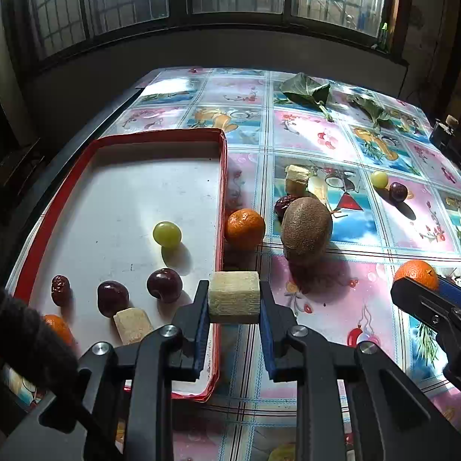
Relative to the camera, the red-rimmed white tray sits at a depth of 255 mm.
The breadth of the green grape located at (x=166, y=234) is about 25 mm.
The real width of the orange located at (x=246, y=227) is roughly 32 mm.
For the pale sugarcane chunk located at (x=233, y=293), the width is 24 mm.
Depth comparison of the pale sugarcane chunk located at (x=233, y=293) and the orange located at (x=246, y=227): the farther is the orange.
